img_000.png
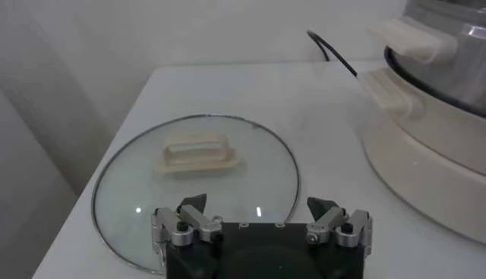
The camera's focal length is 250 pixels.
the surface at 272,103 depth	49.5 cm
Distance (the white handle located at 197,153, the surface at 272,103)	22.1 cm
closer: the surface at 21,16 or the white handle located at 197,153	the white handle located at 197,153
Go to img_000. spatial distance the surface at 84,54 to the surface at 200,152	48.2 cm
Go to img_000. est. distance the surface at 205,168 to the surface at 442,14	29.0 cm
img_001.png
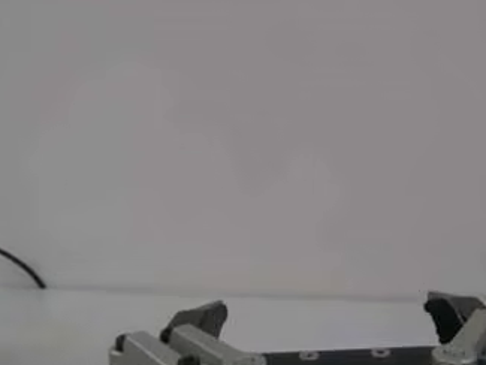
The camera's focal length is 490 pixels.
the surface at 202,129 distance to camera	59.1 cm
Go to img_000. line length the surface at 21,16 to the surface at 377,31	70.5 cm
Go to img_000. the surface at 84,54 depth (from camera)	59.9 cm
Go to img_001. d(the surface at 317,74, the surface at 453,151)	17.1 cm
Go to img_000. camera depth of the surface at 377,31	25.4 cm
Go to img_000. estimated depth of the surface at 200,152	32.9 cm
